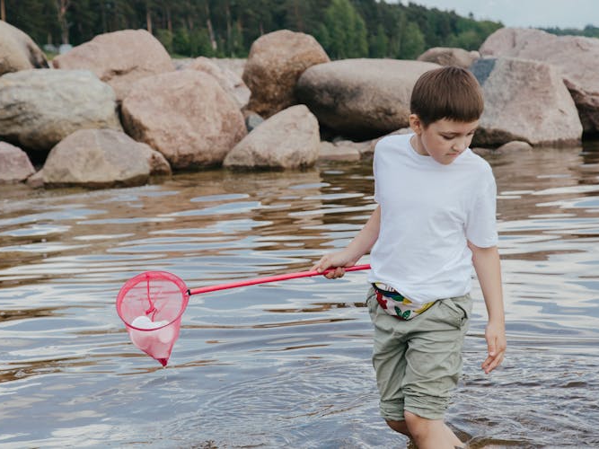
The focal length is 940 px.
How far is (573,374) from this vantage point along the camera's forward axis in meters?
4.35

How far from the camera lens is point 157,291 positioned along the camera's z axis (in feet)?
12.6

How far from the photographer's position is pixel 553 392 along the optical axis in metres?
4.11

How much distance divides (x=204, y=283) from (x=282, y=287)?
22.0 inches

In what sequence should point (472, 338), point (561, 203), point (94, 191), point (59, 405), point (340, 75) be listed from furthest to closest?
1. point (340, 75)
2. point (94, 191)
3. point (561, 203)
4. point (472, 338)
5. point (59, 405)

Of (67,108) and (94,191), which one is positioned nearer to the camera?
(94,191)

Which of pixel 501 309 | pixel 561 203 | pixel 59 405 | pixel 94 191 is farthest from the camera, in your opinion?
pixel 94 191

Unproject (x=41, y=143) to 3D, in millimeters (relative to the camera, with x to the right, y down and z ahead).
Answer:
(-4145, -1307, 15076)

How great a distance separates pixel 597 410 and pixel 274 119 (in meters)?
11.3

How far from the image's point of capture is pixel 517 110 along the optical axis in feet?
56.0

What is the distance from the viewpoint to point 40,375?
184 inches

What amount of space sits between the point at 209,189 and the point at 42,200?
2.15 meters

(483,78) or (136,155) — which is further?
(483,78)

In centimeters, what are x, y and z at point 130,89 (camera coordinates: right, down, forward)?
(-283, -226, 1569)

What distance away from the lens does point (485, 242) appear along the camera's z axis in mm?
3265

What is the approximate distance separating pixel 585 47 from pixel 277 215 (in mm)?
12225

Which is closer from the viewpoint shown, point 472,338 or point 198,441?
point 198,441

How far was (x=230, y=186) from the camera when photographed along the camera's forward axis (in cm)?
1272

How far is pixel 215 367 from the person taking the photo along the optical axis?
15.5ft

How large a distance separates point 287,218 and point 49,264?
2.82 metres

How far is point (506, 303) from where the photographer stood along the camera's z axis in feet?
18.9

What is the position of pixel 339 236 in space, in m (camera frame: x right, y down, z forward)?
(0.35, 0.11, 8.28)

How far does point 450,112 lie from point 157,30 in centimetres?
7797
